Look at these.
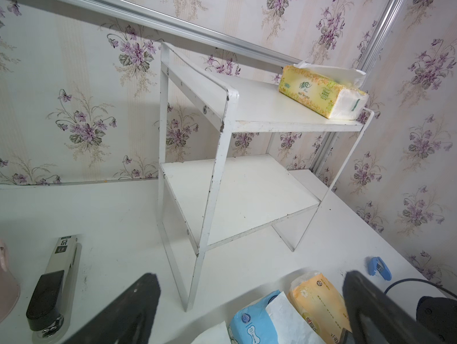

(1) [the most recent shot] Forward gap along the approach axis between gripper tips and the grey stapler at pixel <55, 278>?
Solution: Around 0.123 m.
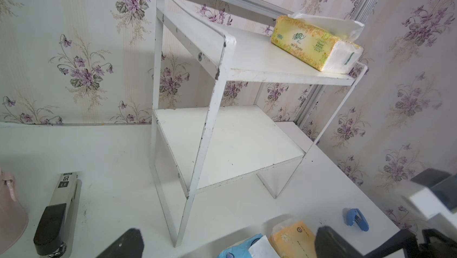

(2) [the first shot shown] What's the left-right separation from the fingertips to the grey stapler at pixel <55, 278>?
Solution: 0.287 m to the left.
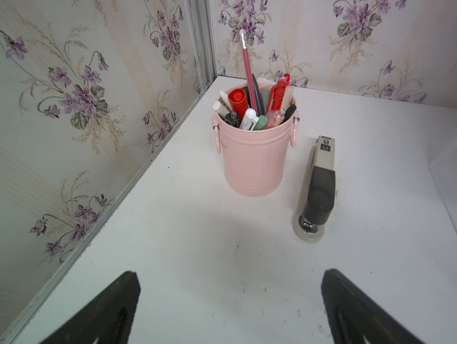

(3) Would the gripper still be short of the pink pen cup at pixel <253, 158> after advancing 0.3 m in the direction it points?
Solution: No.
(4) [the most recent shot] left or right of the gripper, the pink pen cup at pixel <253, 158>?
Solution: Right.
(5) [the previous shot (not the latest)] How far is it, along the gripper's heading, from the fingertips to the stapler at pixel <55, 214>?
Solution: Around 0.138 m.
